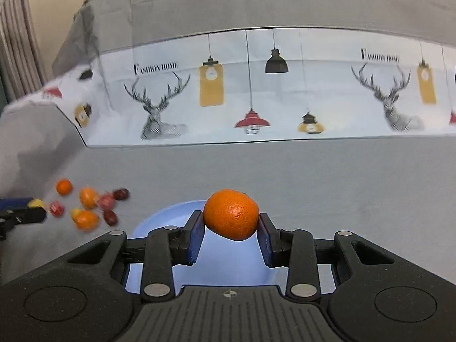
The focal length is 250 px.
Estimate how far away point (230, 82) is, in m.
0.615
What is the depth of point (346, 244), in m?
0.081
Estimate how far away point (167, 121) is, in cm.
62.7
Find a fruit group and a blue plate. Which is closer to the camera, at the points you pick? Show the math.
Fruit group: pixel (230, 212), depth ~ 13.4 cm
Blue plate: pixel (225, 261), depth ~ 30.6 cm
Comparison: 13.4 < 30.6
Answer: fruit group
